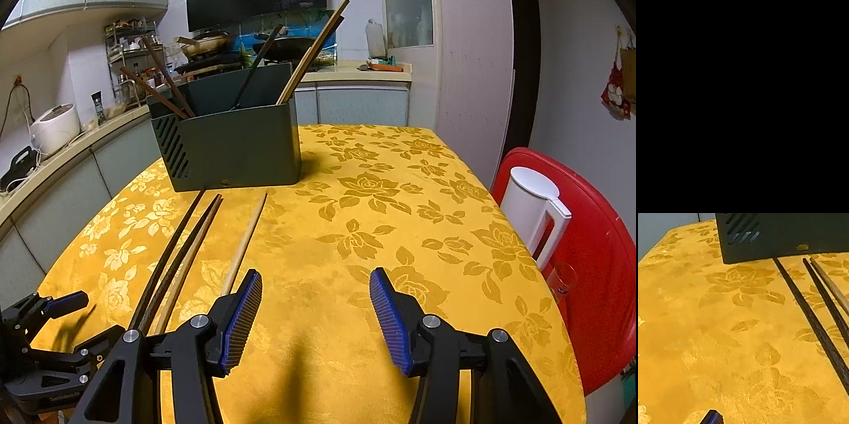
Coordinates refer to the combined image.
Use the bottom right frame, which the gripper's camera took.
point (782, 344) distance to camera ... 0.175 metres
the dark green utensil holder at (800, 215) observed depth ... 0.272 metres
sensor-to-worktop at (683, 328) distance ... 0.215 metres
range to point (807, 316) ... 0.196 metres
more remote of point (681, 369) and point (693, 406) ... Point (681, 369)
